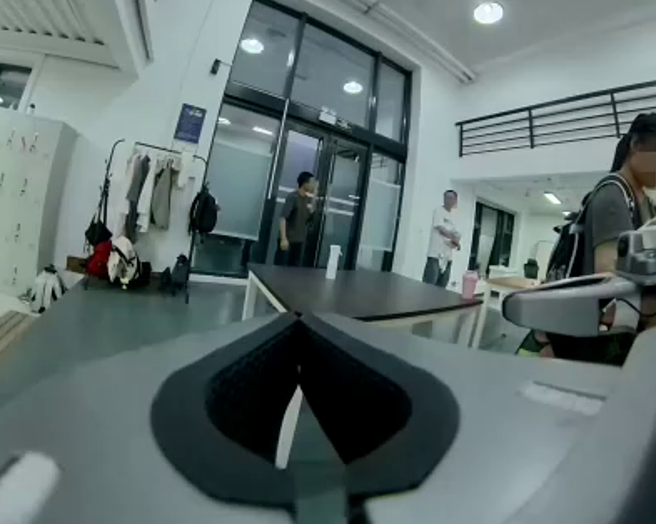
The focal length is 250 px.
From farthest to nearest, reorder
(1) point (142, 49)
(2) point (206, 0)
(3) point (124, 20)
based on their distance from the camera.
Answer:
(2) point (206, 0) > (1) point (142, 49) > (3) point (124, 20)

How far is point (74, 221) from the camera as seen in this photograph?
1977 millimetres

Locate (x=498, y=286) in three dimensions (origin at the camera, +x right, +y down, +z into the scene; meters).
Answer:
(1.740, 0.323, 2.459)

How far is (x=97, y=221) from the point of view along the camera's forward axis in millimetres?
1948

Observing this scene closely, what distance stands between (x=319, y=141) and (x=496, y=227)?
6.977m

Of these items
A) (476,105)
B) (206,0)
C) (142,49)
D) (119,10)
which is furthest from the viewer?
(476,105)

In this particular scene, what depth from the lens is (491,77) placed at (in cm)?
432.6

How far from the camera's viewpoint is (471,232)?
6.234m

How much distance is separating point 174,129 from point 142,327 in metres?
2.175

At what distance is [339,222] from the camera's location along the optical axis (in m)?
4.269

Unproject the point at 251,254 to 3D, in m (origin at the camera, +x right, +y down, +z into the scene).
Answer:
(-1.101, -0.083, 3.574)

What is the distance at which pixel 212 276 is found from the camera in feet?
10.789

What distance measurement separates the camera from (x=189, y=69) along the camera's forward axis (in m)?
2.174

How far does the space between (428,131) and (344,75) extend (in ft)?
6.934

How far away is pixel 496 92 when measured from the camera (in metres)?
4.293

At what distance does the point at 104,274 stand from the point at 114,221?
564mm

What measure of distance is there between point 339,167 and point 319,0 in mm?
2956

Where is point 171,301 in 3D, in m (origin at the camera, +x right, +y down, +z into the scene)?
(-1.555, 0.468, 2.334)

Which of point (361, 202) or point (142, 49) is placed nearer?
point (142, 49)

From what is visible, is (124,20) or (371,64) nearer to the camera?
(124,20)

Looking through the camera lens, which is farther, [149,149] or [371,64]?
[371,64]

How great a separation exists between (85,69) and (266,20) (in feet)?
9.217

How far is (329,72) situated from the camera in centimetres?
355.0
